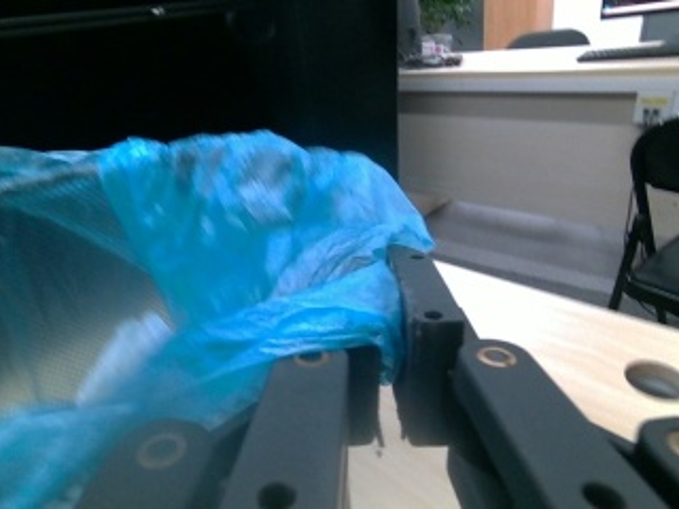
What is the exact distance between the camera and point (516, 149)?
1702 millimetres

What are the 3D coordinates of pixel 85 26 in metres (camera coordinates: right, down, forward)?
(-0.691, -0.622, 1.238)

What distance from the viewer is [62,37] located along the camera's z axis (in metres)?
1.204

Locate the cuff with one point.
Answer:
(332, 308)

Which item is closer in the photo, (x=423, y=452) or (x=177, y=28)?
(x=423, y=452)

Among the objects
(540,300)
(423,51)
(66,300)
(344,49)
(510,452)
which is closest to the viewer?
(510,452)

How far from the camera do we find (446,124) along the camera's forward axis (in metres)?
1.867

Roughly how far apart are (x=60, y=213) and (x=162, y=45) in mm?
1507

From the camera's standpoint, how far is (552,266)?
1.894 meters

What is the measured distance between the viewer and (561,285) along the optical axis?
177.0 cm

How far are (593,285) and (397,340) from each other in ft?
6.254

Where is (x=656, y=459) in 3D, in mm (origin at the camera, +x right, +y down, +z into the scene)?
(36, 23, 52)

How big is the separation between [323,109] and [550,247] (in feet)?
3.914

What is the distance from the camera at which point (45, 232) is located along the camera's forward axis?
11.4 cm

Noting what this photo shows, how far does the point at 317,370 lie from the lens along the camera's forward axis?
0.231 ft

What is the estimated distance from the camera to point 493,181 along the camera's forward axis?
1830mm

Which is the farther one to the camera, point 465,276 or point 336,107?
point 336,107

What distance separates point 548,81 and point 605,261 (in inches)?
31.41
